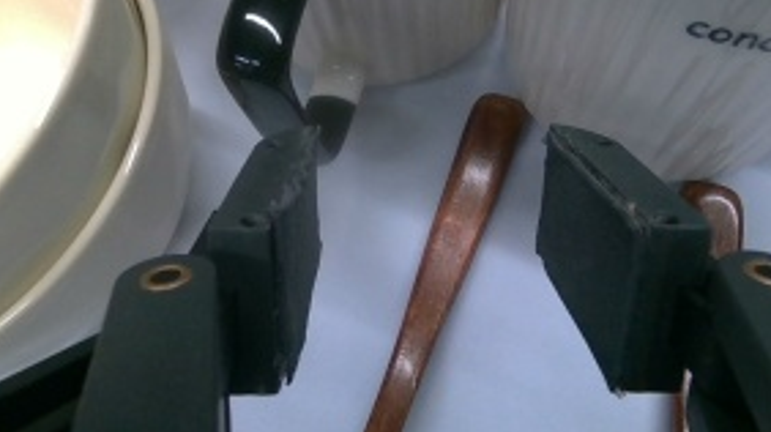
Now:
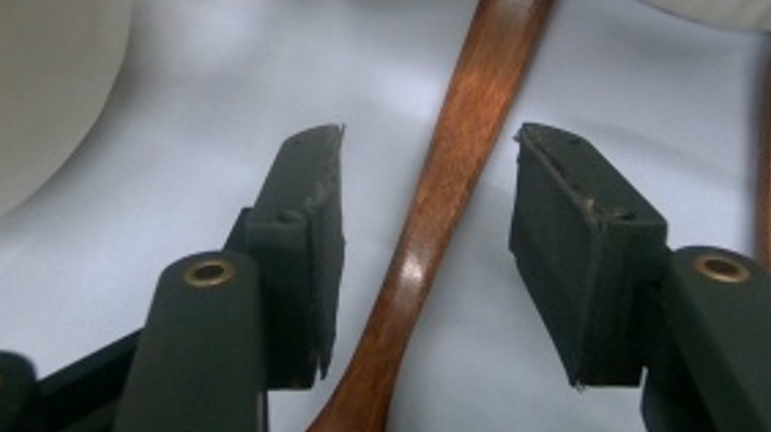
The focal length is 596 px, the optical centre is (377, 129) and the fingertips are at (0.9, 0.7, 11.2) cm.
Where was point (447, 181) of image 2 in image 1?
[431, 301]
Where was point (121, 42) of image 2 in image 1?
[185, 192]
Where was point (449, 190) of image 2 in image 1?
[433, 308]
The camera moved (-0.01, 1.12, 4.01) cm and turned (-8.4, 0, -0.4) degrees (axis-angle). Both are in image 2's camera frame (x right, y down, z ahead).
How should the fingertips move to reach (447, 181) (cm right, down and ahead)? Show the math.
Same point in image 1: (431, 301)
Lens distortion: small
Corrected for the turn = (431, 301) rotated by (8.4, 0, 0.4) degrees = (428, 210)
Shift in y = 210 - 181 = 29 px
Pixels from centre = 210 - 129 = 81 px
Depth = (focal length × move down - pixels from centre × move ahead) / shift = (596 × 1.12 - 81 × 4.01) / 29 = (667.52 - 324.81) / 29 = 342.71 / 29 = 11.8 cm
Right of the camera = (x - centre x) × depth / focal length = (447 - 377) × 11.8 / 596 = 1.4 cm
Down from the camera = (y - centre y) × depth / focal length = (181 - 129) × 11.8 / 596 = 1.0 cm
From the fingertips = (right, down, depth) - fingertips = (1.4, 1.0, 11.8) - (0.9, 0.7, 11.2) = (0.5, 0.3, 0.6) cm
Between the fingers? yes
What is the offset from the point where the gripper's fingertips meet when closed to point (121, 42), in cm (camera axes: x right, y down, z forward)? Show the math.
Same point in image 1: (185, 192)
Lens distortion: small
Corrected for the turn = (185, 192) rotated by (8.4, 0, 0.4) degrees = (186, 103)
Shift in x = 186 - 121 = 65 px
Pixels from centre = 186 - 377 = -191 px
Depth = (focal length × move right - pixels from centre × move ahead) / shift = (596 × (-0.01) - (-191) × 4.01) / 65 = (-5.96 - (-765.91)) / 65 = 759.95 / 65 = 11.7 cm
Right of the camera = (x - centre x) × depth / focal length = (121 - 377) × 11.7 / 596 = -5.0 cm
Down from the camera = (y - centre y) × depth / focal length = (42 - 129) × 11.7 / 596 = -1.7 cm
From the fingertips = (right, down, depth) - fingertips = (-5.0, -1.7, 11.7) - (0.9, 0.7, 11.2) = (-5.9, -2.4, 0.5) cm
Between the fingers? no
